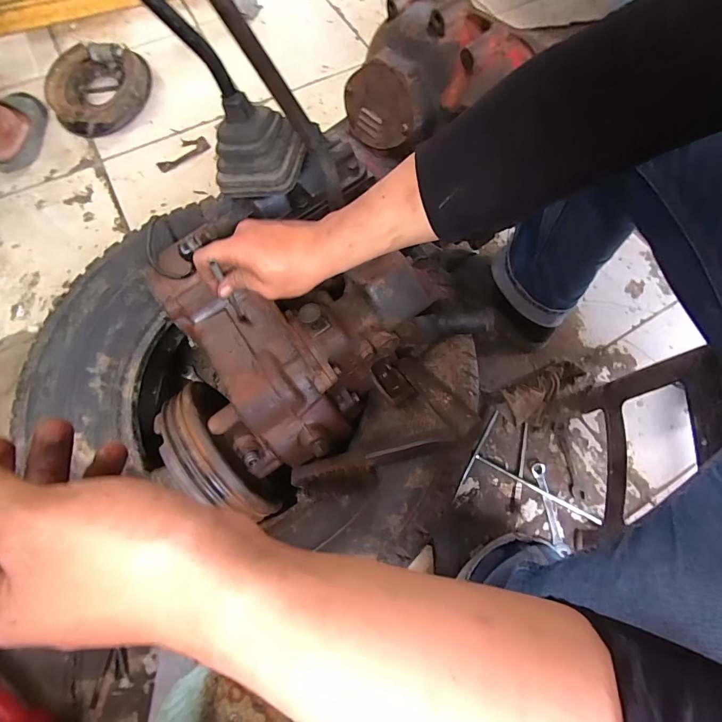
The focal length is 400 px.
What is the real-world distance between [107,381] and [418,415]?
47.0 cm

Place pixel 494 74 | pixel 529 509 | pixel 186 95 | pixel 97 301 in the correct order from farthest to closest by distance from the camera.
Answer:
pixel 186 95 → pixel 529 509 → pixel 97 301 → pixel 494 74

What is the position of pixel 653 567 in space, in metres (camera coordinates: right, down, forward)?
(0.190, 0.135, 0.259)

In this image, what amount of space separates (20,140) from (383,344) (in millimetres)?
1039

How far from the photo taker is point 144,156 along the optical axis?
1001mm

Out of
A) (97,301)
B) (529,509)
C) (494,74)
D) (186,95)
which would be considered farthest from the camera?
(186,95)

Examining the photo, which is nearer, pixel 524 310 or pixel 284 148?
pixel 284 148

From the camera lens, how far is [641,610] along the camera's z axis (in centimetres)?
22.8

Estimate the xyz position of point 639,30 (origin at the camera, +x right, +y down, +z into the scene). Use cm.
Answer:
(16.4, -19.5, 23.4)

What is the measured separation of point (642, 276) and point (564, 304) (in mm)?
312

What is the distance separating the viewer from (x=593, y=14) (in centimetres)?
113.6

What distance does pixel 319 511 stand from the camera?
553 millimetres

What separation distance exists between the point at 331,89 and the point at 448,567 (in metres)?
1.208

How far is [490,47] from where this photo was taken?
1.443 feet

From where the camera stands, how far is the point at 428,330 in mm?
591

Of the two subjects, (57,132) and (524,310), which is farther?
(57,132)

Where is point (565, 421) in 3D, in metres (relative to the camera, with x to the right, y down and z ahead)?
(0.379, 0.113, 0.739)

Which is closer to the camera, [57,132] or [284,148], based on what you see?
[284,148]

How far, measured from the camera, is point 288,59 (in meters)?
1.114

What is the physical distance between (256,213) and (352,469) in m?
0.367

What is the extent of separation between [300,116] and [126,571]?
0.366 m

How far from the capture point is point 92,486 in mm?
157

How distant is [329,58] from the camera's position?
115.2 centimetres
